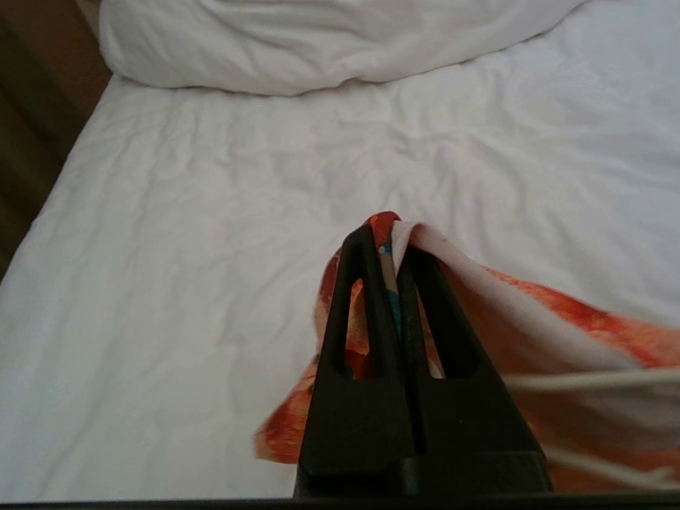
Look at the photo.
Would the spot at (278, 290) be more than 30 centimeters from the camera in this shot? Return a boolean. True
Along the optical axis, what's the offset from the spot at (642, 217) to the spot at (75, 212) in centimeters? Tell me briefly. 28.0 centimeters, approximately.
Based on this photo, what's the distance between the spot at (642, 217) and the spot at (615, 256) in centimeters? Tell me briefly. It comes to 5.6 centimeters.
What distance separates the spot at (8, 200) from the camera in centimeters? Tell me briefly. 147.7 centimeters from the camera.
Identify the one closer to the camera: the spot at (40, 66) or the spot at (229, 246). Tell me briefly. The spot at (229, 246) is in front.
